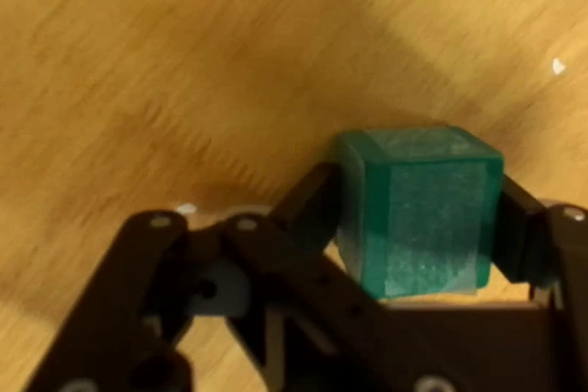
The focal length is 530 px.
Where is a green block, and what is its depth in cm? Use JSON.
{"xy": [422, 172], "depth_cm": 13.3}
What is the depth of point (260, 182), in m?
0.156
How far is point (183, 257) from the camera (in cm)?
10.8
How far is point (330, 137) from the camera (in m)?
0.155
